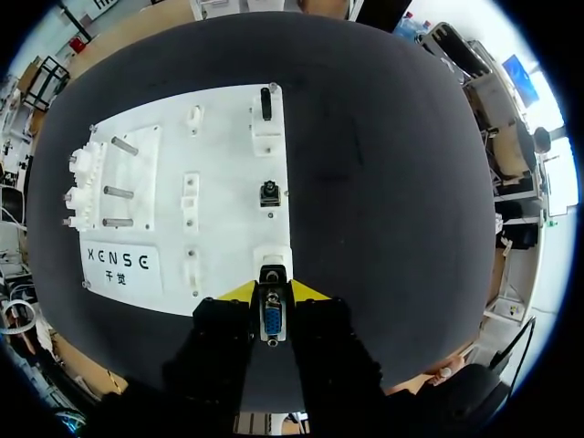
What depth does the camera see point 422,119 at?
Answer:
Relative to the camera, point 422,119 sits at a depth of 8.2 inches.
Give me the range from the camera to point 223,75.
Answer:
Measured from the camera, point 223,75 is 7.6 inches away.
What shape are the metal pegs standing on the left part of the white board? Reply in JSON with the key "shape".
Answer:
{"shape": "cylindrical"}
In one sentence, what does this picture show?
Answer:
A black gripper holds a blue-faced connector at the edge of a white board fitted with pegs and connectors on a dark table.
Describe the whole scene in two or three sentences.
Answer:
A white board with metal pegs, small connectors and a label reading "XENSE" lies on a dark tabletop, seen from above through a wide-angle lens. A black gripper with yellow parts reaches in from the bottom and holds a connector with a blue face. Around the table is a cluttered room with shelves, equipment and a bright screen or window on the right.
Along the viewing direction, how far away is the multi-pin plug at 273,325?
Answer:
The estimated depth of the multi-pin plug at 273,325 from the camera is 4.3 inches.
